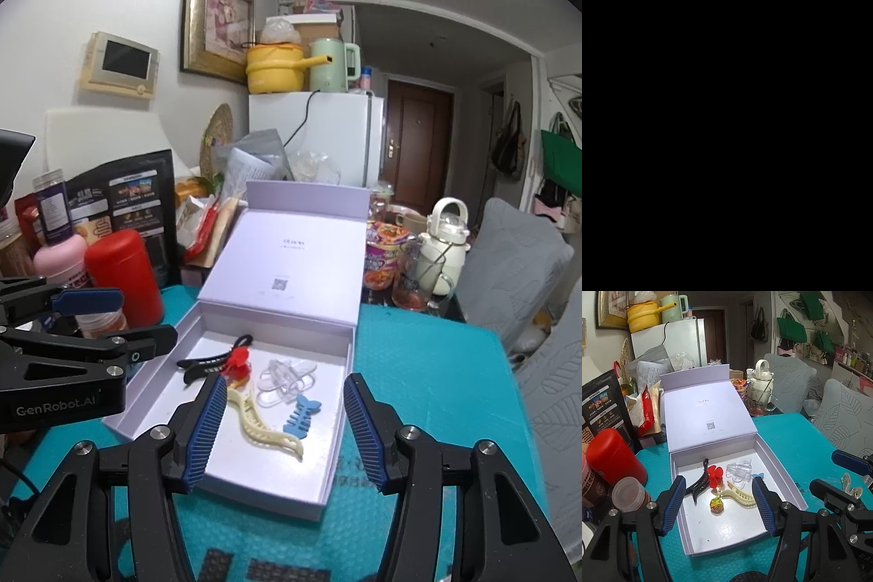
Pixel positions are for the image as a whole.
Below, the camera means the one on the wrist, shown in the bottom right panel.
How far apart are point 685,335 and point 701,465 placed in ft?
2.840

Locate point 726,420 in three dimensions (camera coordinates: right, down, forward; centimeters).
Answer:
(-0.3, -3.9, 34.7)

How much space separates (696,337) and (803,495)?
1.019 m

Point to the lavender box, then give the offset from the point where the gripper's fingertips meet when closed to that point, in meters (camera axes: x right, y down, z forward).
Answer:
[781, 470], offset (0.124, 0.030, 0.140)

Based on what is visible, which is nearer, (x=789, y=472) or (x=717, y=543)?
(x=717, y=543)

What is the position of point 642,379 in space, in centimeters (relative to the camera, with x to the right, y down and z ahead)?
(-31.6, -22.4, 41.7)

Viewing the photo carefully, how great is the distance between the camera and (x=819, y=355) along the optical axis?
1636 millimetres

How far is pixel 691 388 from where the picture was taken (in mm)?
399

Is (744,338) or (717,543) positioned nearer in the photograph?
(717,543)

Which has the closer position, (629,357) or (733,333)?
(629,357)

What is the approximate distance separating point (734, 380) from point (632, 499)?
1.747 ft

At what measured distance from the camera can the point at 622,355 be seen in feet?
1.155

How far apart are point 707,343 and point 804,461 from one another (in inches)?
150.07

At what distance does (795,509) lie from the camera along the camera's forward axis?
0.070 meters

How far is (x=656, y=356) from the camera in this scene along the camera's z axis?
1.360 feet

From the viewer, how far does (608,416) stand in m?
0.238

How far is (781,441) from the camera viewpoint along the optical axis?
390 mm

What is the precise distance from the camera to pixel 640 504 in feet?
0.494
